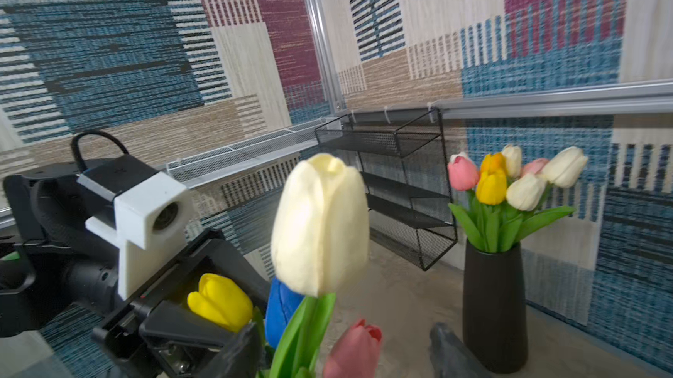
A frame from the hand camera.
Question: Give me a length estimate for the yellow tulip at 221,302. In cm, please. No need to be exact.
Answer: around 4 cm

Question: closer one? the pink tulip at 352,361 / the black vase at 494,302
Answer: the pink tulip

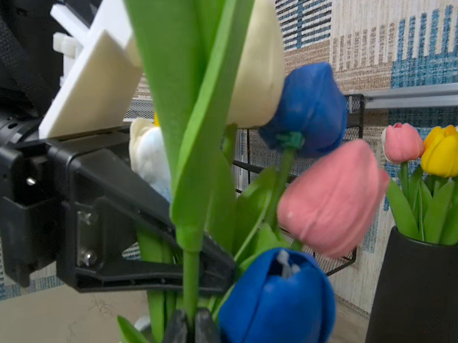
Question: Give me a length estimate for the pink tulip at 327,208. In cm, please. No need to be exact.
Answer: around 5 cm

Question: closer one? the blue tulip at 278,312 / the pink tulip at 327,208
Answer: the blue tulip

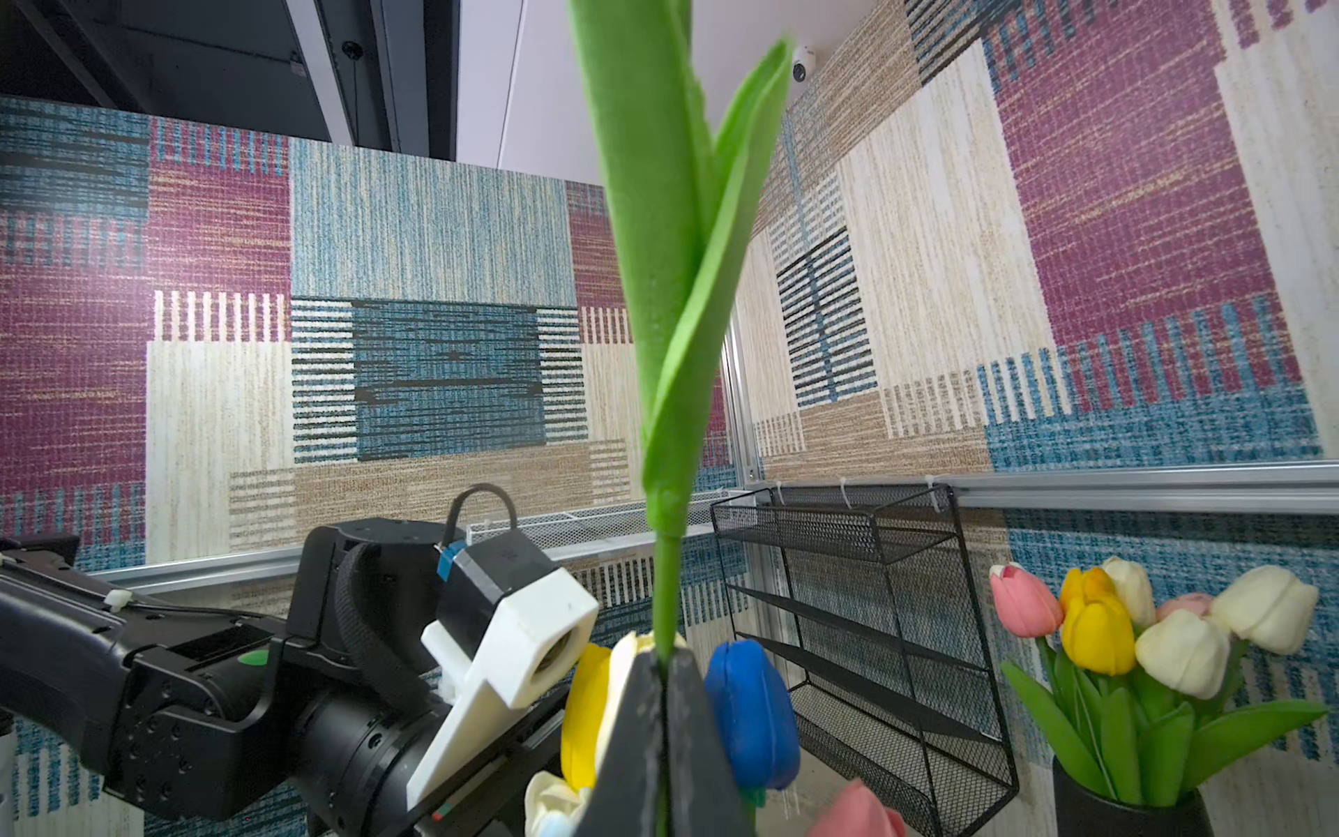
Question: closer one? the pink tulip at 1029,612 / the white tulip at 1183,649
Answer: the white tulip

